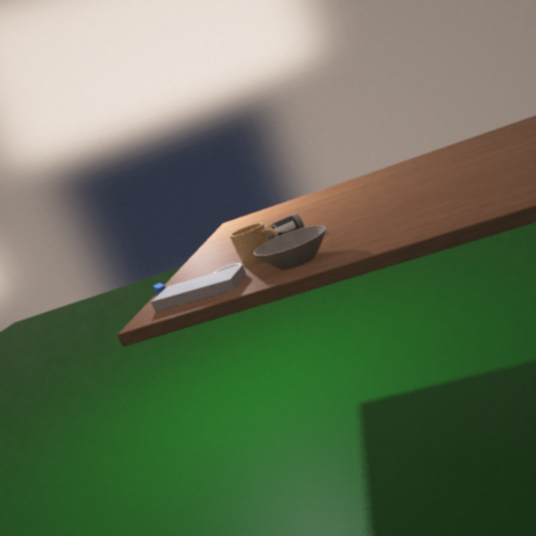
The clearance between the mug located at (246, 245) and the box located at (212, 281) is 50 mm.
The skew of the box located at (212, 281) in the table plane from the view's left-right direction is 14 degrees.
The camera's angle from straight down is 76 degrees.
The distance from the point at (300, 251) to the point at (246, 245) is 192 mm.
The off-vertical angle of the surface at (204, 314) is 1 degree.
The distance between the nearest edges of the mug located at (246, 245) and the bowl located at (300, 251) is 7 mm.
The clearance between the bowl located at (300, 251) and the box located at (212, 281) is 49 mm.
